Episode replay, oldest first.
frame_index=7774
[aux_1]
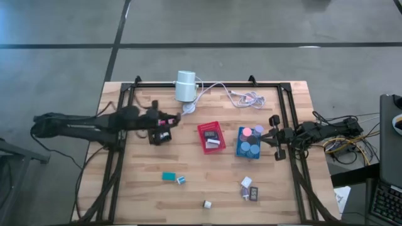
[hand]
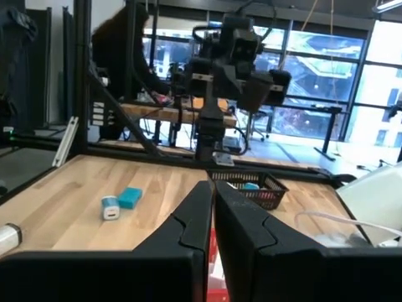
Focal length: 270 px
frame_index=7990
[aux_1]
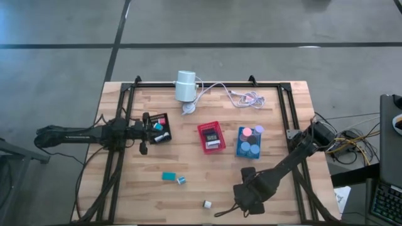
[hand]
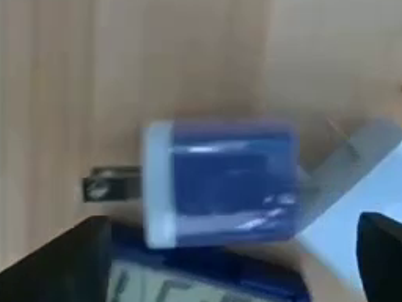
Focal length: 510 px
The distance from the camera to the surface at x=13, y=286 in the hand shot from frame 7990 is seven centimetres.
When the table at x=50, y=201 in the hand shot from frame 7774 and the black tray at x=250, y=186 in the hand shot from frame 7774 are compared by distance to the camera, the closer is the table.
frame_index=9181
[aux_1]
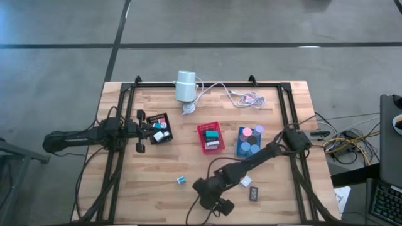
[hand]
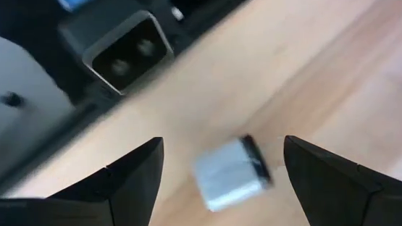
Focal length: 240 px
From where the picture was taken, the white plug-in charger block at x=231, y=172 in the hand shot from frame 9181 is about twelve centimetres away.
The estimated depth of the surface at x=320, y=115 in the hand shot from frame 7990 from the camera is fourteen centimetres.
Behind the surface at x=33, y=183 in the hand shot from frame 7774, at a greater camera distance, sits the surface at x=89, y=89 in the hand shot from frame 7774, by eighteen centimetres.
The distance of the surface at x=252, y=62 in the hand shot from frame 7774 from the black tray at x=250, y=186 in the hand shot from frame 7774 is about twenty-seven centimetres.
